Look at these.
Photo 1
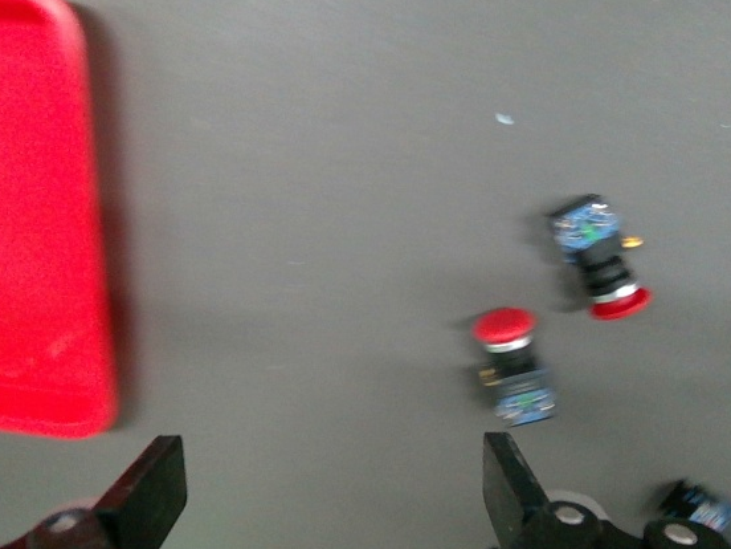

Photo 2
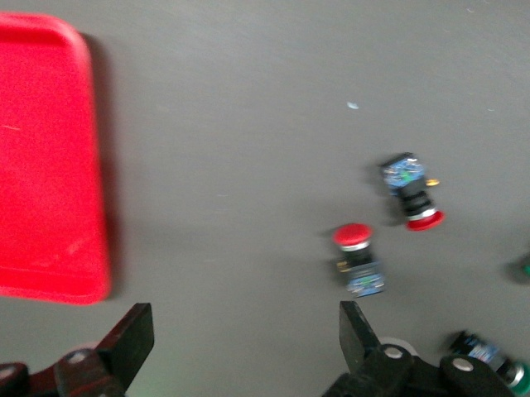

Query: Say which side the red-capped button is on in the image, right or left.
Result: right
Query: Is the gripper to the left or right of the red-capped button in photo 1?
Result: left
